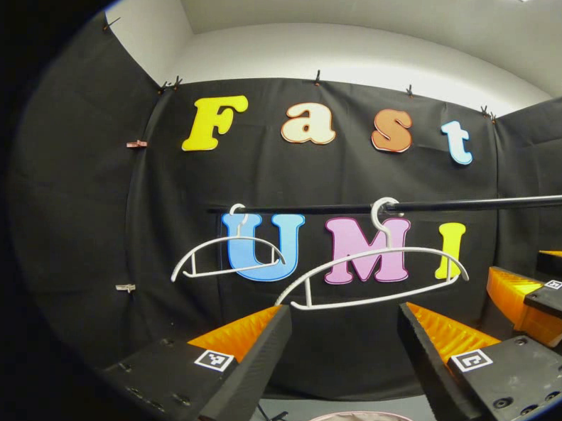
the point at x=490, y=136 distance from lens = 82.5 centimeters
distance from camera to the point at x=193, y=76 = 130.1 centimeters
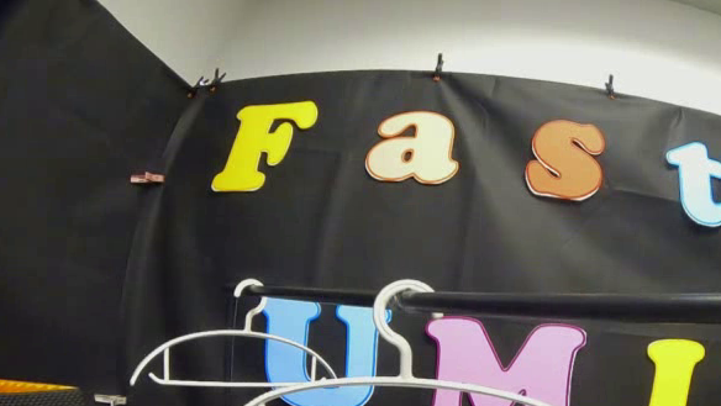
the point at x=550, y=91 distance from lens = 108.2 centimeters
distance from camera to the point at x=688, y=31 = 132.8 centimeters
